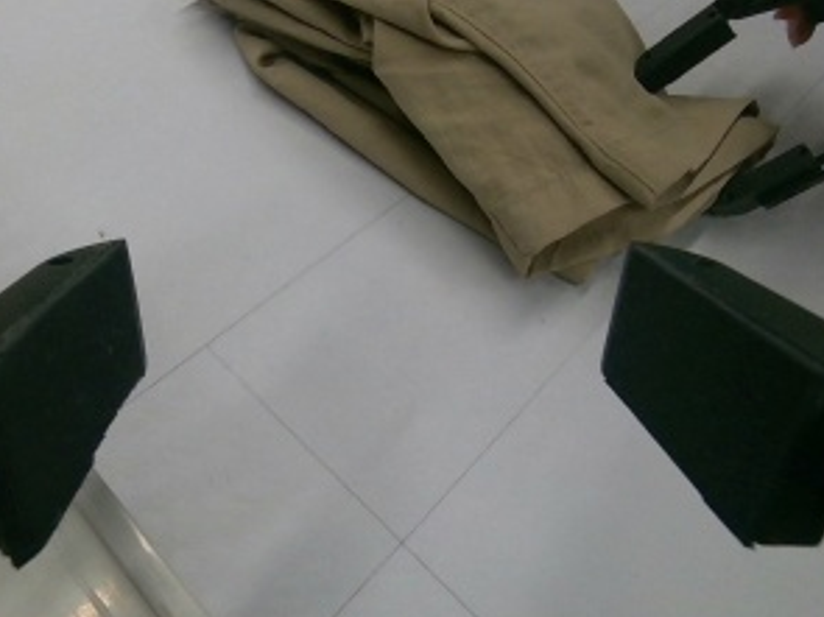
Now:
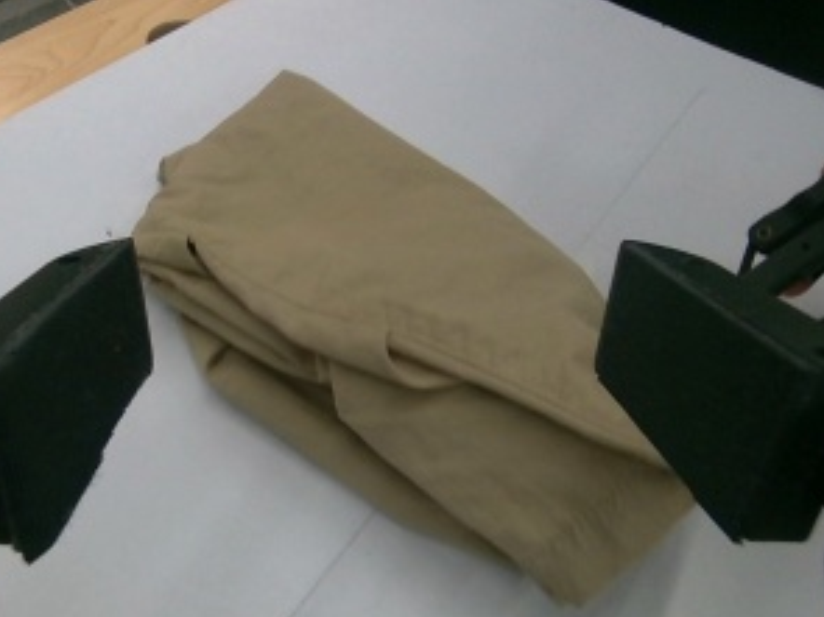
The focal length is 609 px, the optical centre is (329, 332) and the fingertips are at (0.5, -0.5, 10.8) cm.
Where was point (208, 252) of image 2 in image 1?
out of view
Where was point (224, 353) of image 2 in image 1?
[276, 57]
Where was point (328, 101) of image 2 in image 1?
out of view
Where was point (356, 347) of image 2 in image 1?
[399, 4]
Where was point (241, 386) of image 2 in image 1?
[288, 78]
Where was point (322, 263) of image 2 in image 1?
out of view
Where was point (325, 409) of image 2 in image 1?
[364, 97]
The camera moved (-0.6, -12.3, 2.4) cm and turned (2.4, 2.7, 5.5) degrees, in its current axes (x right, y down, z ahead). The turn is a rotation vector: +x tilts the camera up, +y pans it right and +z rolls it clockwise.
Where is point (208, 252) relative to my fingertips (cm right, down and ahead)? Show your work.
Same point in image 1: out of view, so can't triangulate
Depth by eye ≈ 24.2 cm
Right of the camera = (x - centre x) × depth / focal length = (208 - 329) × 24.2 / 609 = -4.8 cm
Down from the camera = (y - centre y) × depth / focal length = (252 - 332) × 24.2 / 609 = -3.2 cm
Offset = (right, down, depth) - fingertips = (-4.8, -3.2, 24.2) - (0.5, -0.5, 10.8) = (-5.3, -2.7, 13.4) cm
Would closing now pinch that exact spot? no
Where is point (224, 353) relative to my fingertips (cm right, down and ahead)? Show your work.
Same point in image 1: (276, 57)
Lens distortion: small
Corrected for the turn = (276, 57) rotated by (-2.4, -2.7, -5.5) degrees = (224, 93)
Shift in y = 93 - 353 = -260 px
Pixels from centre = 93 - 332 = -239 px
Depth = (focal length × move down - pixels from centre × move ahead) / shift = (609 × (-12.3) - (-239) × 2.4) / (-260) = (-7490.7 - (-573.6)) / (-260) = -6917.1 / (-260) = 26.6 cm
Right of the camera = (x - centre x) × depth / focal length = (224 - 329) × 26.6 / 609 = -4.6 cm
Down from the camera = (y - centre y) × depth / focal length = (353 - 332) × 26.6 / 609 = 0.9 cm
Offset = (right, down, depth) - fingertips = (-4.6, 0.9, 26.6) - (0.5, -0.5, 10.8) = (-5.1, 1.4, 15.8) cm
Would closing now pinch that exact spot? no
